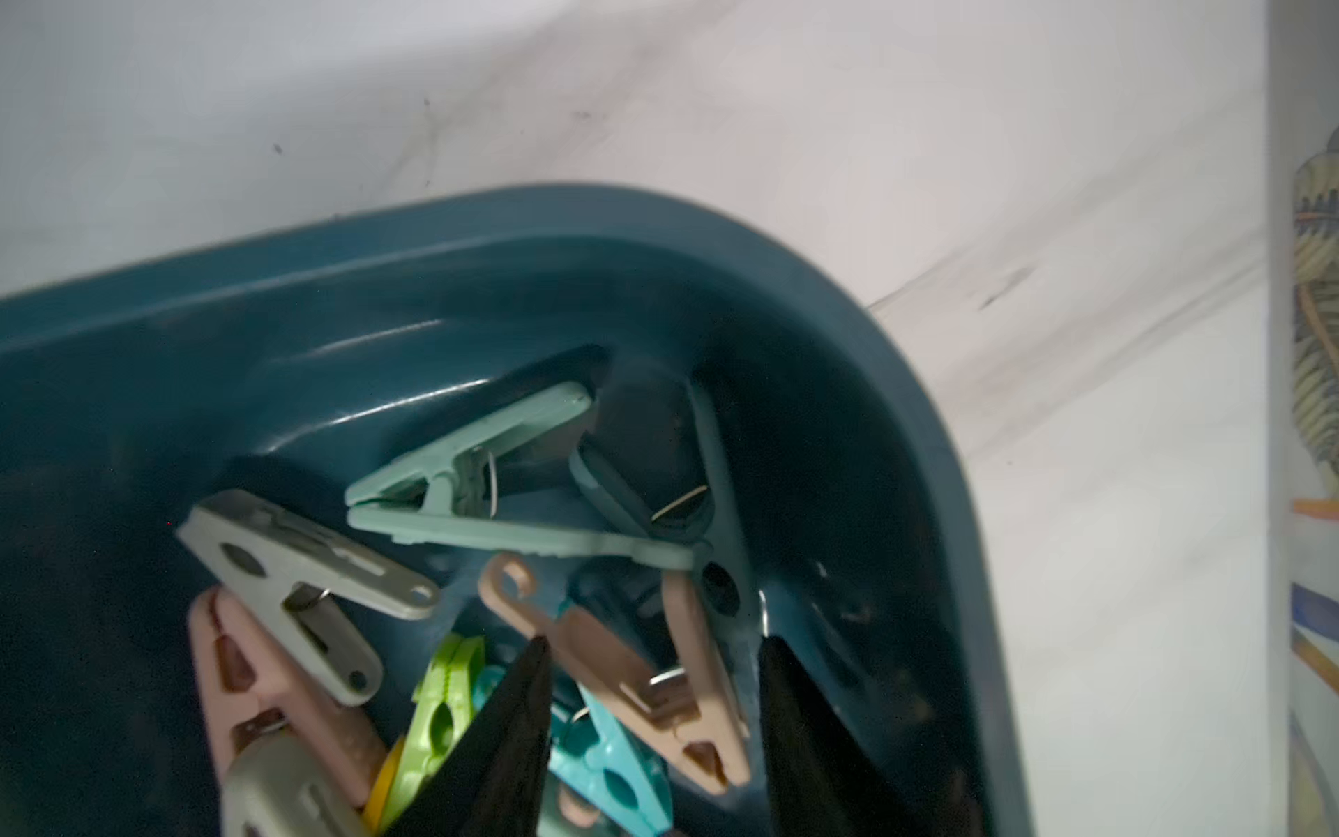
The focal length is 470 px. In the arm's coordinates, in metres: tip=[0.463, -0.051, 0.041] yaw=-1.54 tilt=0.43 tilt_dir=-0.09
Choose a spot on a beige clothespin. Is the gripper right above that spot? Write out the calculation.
Beige clothespin: at (614, 662)
Where the gripper would land: (653, 622)
Gap right in the image ~ -0.009 m
Gap up in the image ~ -0.004 m
Image right, in the arm's axes = (cos(yaw), sin(yaw)) = (cos(-1.54), sin(-1.54)) = (0.031, -1.000)
Image up, in the arm's axes = (-sin(yaw), cos(yaw)) = (1.000, 0.031)
Move = gap right * image right + gap up * image up = -0.009 * (0.031, -1.000) + (-0.004) * (1.000, 0.031) = (-0.004, 0.009) m
Target = tip + move = (0.463, -0.051) + (-0.004, 0.009) = (0.459, -0.042) m
Length of the move = sqrt((-0.004)**2 + 0.009**2) = 0.010 m
Lined up (within 0.02 m)? 0.010 < 0.02, so yes
